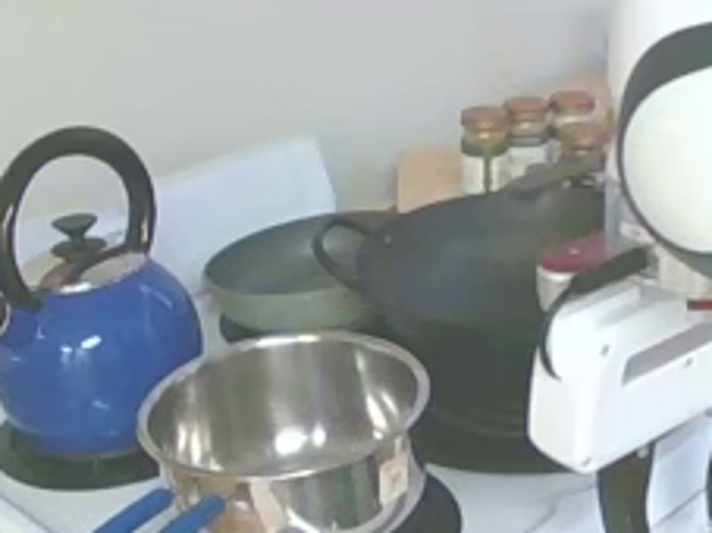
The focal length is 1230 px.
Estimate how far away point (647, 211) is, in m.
0.464
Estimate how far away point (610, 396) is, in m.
0.576
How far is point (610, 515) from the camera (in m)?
0.644
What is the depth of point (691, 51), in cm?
44.1
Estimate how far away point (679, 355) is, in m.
0.600
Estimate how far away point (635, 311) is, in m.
0.571
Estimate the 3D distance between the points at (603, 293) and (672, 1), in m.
0.136
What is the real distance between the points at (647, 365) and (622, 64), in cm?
14.4
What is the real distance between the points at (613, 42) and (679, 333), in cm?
14.5
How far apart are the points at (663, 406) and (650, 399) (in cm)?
1.2
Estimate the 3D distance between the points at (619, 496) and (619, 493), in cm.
0.2
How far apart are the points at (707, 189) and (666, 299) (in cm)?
15.5
